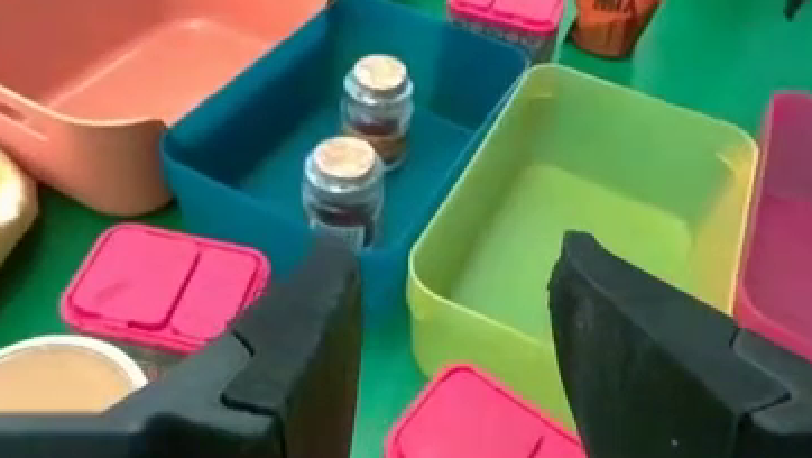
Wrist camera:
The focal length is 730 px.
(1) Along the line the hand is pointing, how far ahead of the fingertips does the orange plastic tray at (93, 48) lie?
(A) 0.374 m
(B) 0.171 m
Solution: (A)
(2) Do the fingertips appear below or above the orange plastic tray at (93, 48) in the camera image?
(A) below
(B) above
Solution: (A)
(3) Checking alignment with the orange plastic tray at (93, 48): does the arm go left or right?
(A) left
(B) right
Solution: (A)
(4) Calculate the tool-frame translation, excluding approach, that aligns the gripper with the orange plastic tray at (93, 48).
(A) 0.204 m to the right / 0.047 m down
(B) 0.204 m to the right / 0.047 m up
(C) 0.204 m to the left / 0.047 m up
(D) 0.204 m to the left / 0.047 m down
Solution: (D)
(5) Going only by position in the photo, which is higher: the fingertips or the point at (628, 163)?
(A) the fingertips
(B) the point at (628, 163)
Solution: (B)
